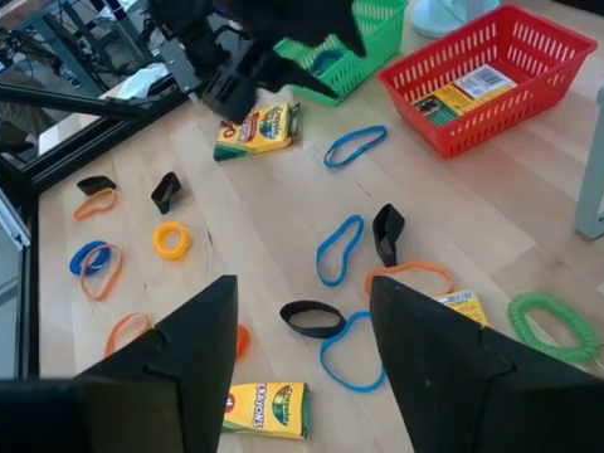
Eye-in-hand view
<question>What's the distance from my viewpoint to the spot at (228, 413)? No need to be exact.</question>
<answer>~313 mm</answer>
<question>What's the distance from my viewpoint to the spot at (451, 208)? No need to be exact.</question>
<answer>~376 mm</answer>
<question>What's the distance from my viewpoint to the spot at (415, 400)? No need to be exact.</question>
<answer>~85 mm</answer>
